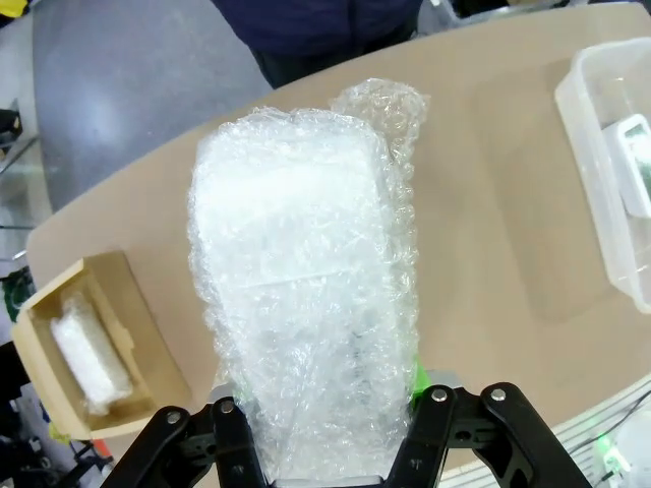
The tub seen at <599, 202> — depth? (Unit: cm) 37.5 centimetres
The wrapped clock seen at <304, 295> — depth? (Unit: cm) 9.8 centimetres
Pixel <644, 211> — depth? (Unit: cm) 35.9 centimetres
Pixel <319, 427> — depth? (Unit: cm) 10.5 centimetres
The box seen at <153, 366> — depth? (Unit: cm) 45.4 centimetres
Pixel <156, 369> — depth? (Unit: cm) 45.7 centimetres
